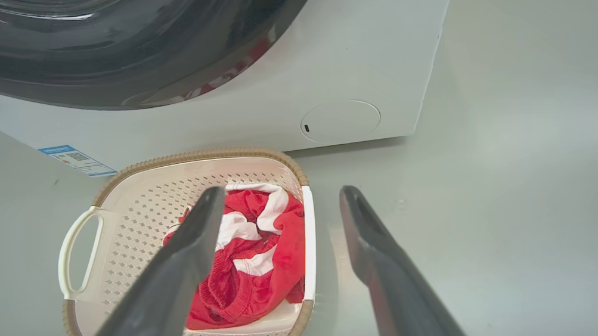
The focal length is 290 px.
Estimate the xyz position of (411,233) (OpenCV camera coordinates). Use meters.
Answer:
(0.155, 0.090, 0.399)

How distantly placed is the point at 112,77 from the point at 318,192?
30.4 cm

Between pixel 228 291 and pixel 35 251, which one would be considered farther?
pixel 35 251

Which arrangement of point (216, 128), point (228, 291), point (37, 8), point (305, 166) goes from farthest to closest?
point (305, 166) > point (216, 128) > point (228, 291) > point (37, 8)

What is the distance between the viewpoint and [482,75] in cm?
49.3

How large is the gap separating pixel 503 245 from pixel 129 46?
471mm

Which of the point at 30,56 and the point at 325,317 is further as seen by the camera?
the point at 325,317

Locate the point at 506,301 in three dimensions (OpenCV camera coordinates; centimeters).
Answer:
(24.5, 15.7, 33.4)

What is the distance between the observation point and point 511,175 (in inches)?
15.99

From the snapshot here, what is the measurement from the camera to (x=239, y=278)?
33.7 cm

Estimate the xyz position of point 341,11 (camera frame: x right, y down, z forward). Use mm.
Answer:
(38, -137, 267)

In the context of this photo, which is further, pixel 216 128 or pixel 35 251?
pixel 35 251

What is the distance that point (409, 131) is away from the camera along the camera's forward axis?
0.431 m

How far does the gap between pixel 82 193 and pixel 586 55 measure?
0.946 metres

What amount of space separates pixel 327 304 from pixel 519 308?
0.737 ft

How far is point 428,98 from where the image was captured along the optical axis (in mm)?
496

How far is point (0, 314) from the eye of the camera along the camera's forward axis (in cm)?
52.1

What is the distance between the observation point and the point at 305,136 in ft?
1.405

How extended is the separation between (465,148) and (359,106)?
0.189 m

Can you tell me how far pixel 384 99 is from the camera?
0.367 m

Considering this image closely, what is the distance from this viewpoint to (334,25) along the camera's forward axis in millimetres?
279

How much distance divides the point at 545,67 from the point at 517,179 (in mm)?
213

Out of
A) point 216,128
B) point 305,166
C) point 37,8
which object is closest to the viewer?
point 37,8
